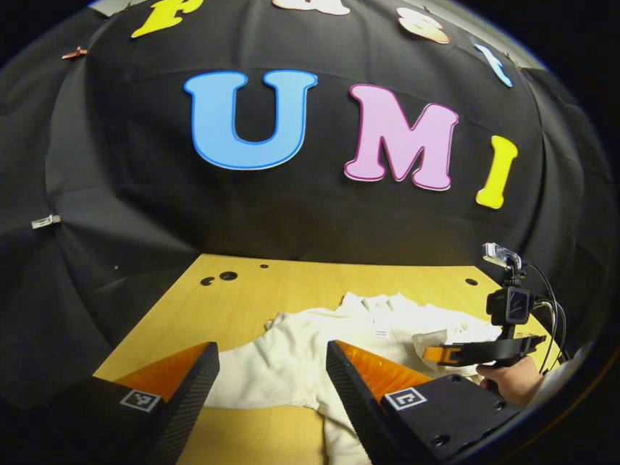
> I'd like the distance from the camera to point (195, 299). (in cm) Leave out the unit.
50.1
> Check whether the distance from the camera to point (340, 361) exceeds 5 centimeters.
yes
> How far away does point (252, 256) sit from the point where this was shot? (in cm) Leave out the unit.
75.7
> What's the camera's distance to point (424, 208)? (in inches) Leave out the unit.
26.8
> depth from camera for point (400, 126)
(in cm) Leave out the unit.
55.5
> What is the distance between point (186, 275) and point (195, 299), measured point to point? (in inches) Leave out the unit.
5.4
